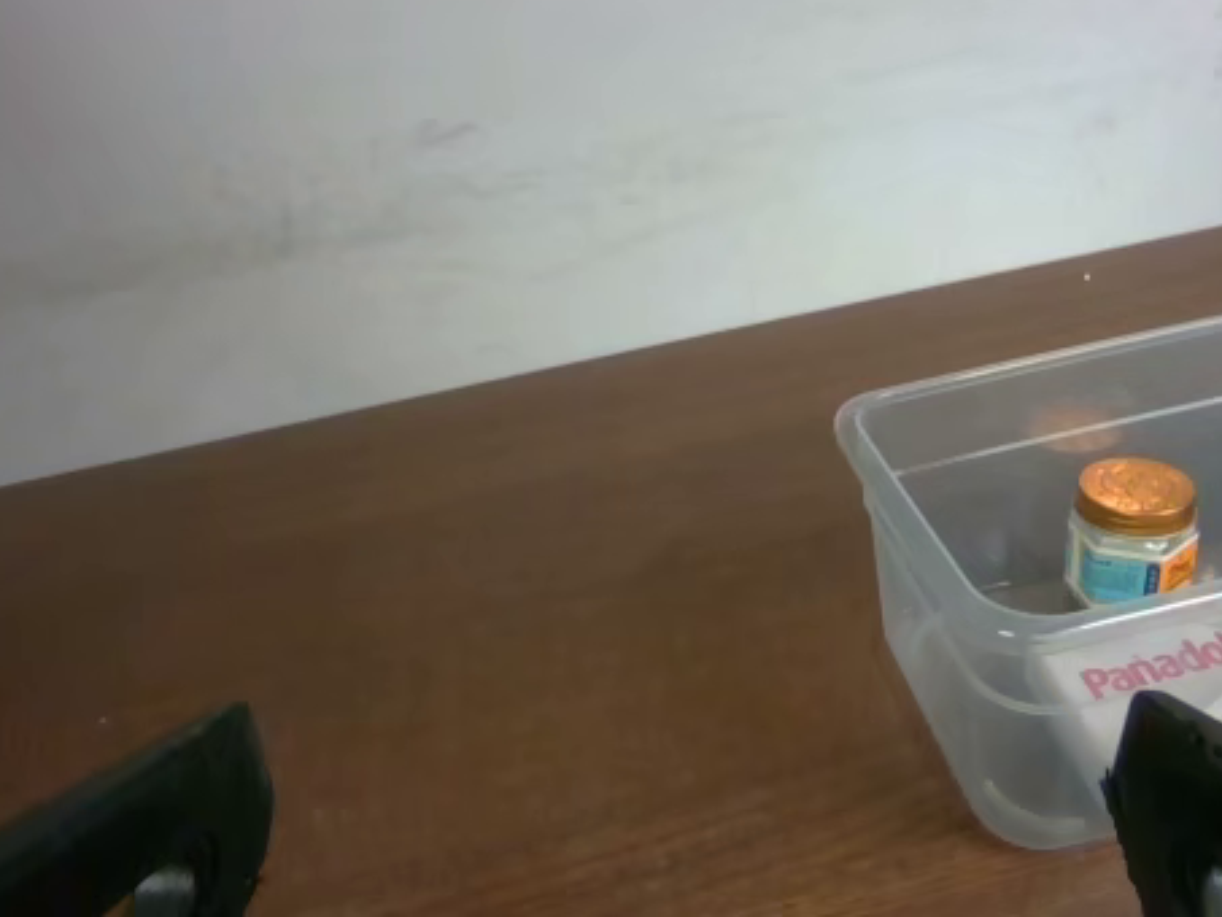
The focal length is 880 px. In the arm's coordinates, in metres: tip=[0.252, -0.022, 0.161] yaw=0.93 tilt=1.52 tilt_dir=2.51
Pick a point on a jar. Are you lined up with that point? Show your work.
Jar: pixel (1137, 511)
Where the gripper would land if lowered vertically: below the image
Offset right in the image ≈ 0.140 m
Offset up in the image ≈ 0.189 m
Image right, in the arm's axes = (cos(yaw), sin(yaw)) = (cos(0.93), sin(0.93)) = (0.598, 0.802)
Image up, in the arm's axes = (-sin(yaw), cos(yaw)) = (-0.802, 0.598)
Move = offset right · image right + offset up · image up = 0.140 · (0.598, 0.802) + 0.189 · (-0.802, 0.598) = (-0.068, 0.225) m
Goal = tip + move = (0.252, -0.022) + (-0.068, 0.225) = (0.184, 0.203) m
Length of the move = √((-0.068)² + 0.225²) = 0.235 m
Lined up (within 0.02 m)? 0.235 ≥ 0.02, so no
